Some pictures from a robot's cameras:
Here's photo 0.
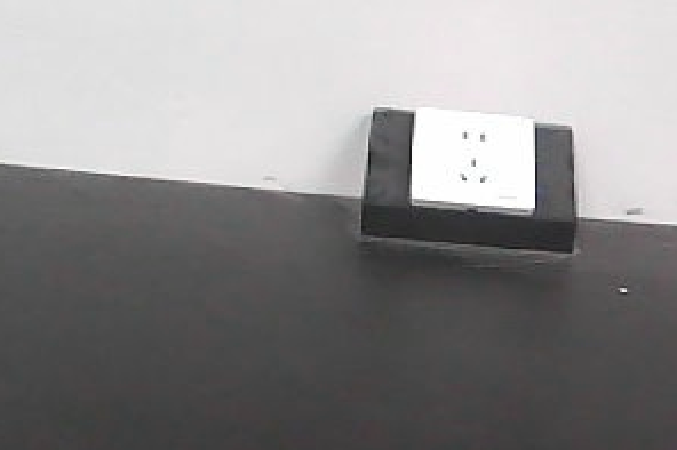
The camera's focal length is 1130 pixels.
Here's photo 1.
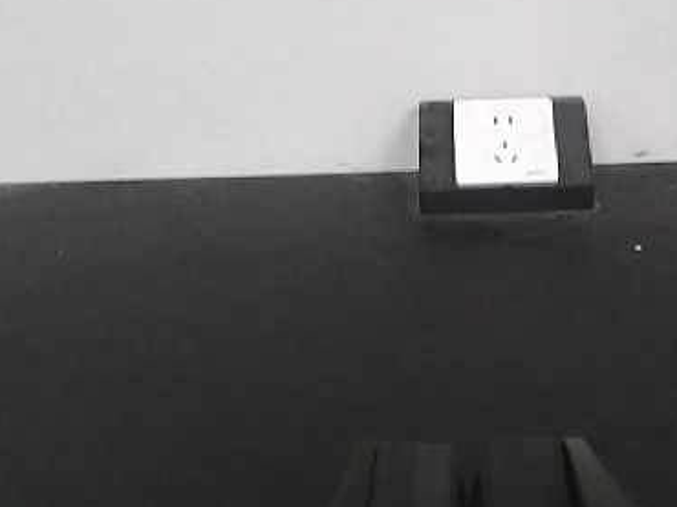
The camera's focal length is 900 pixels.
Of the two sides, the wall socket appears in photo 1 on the right.
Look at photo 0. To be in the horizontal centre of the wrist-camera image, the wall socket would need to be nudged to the left.
